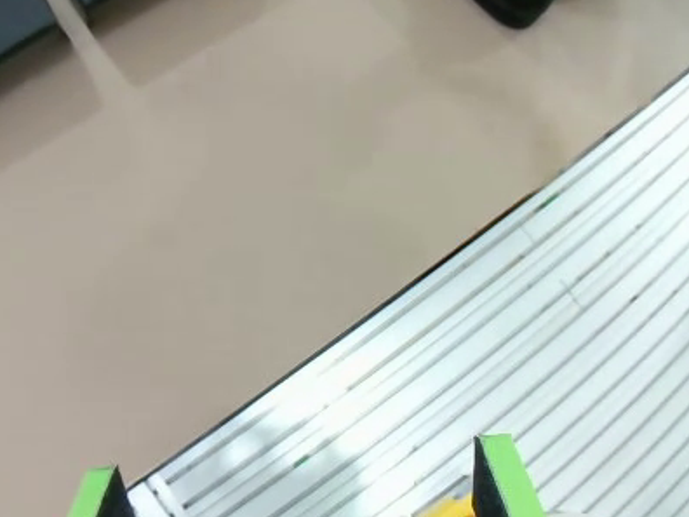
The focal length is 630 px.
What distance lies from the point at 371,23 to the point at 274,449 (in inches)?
16.87

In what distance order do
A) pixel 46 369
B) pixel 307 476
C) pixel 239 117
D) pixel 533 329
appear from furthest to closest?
pixel 533 329 → pixel 307 476 → pixel 239 117 → pixel 46 369

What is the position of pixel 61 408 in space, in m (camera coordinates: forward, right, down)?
(0.468, -0.229, 0.121)

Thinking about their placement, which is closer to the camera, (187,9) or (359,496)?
(187,9)

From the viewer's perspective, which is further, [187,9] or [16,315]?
[187,9]

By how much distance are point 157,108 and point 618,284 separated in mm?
534

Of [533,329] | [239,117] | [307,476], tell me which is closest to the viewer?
[239,117]

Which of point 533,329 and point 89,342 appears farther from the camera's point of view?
point 533,329

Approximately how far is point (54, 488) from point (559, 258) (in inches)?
22.24

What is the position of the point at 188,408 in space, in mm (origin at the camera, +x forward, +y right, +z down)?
(481, -123, 119)

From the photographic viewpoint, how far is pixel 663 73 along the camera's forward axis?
601 millimetres

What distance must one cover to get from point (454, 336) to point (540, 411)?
0.418 ft

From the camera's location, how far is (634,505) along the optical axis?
0.64m

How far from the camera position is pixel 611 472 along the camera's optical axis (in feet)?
2.13

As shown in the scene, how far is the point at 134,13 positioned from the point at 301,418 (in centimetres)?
43.2

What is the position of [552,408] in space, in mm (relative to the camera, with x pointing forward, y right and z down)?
(655, 230, 161)

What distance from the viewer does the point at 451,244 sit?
533 millimetres

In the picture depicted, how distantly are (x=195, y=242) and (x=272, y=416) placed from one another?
0.21 metres

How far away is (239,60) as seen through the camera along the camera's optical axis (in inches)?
21.47

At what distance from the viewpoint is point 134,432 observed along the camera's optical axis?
47.2cm

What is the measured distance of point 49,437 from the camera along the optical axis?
1.516 ft

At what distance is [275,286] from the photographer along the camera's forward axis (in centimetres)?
50.9

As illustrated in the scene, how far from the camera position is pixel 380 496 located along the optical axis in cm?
61.7
